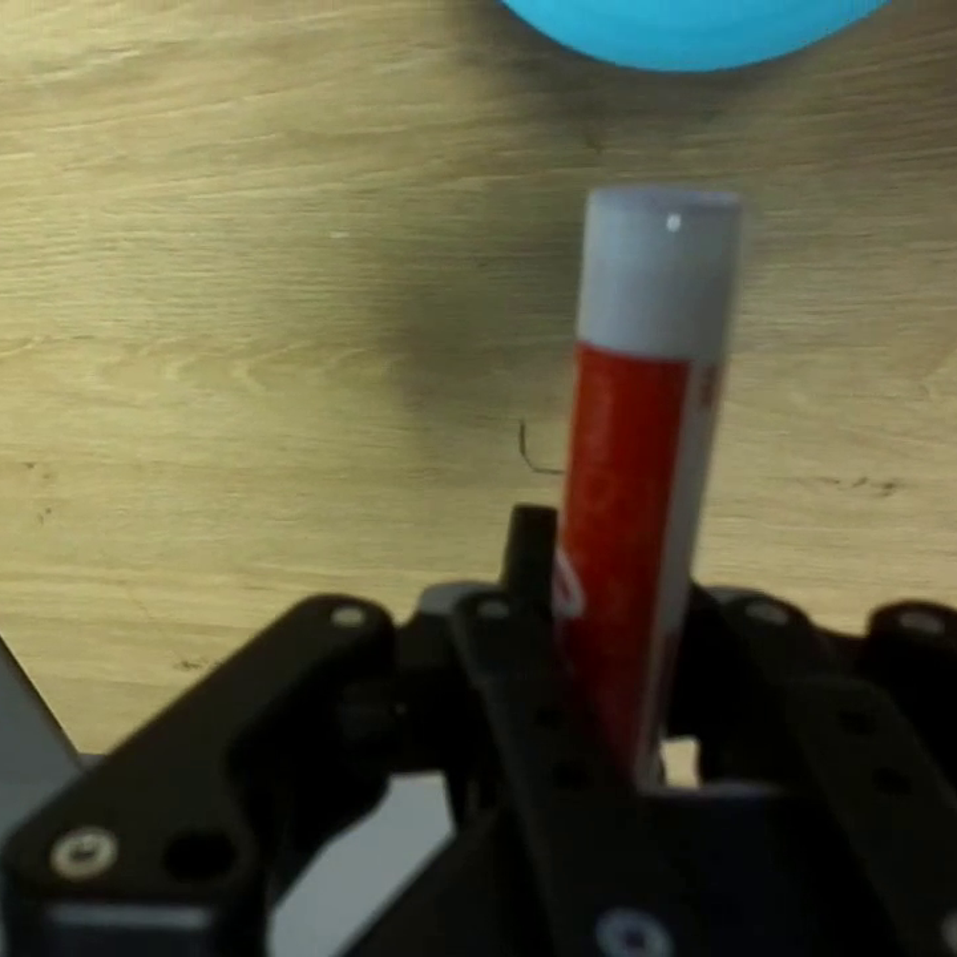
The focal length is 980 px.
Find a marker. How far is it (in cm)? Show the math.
Position in the image: (638, 439)
Edge pixels: (565, 474), (704, 490)
Apparent size = √((704 - 565)² + (490 - 474)²) = 140 px
Physical size ≈ 1.7 cm
Distance from the camera = focal length × physical size / apparent size = 980 × 1.7 / 140 = 11.9 cm
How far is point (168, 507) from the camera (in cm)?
41.5
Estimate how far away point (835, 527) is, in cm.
36.6
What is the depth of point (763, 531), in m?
0.372
